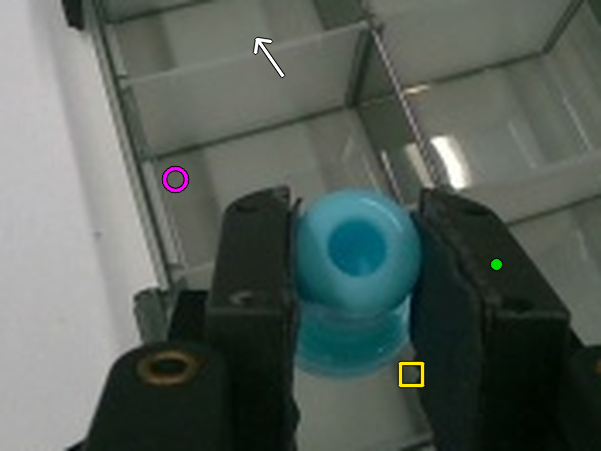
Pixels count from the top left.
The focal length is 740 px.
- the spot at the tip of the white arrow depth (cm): 22.5
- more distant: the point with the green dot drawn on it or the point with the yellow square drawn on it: point with the yellow square drawn on it
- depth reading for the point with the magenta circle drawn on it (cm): 20.7
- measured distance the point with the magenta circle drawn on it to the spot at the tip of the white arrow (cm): 5.2
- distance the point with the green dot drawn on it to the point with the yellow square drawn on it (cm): 12.1
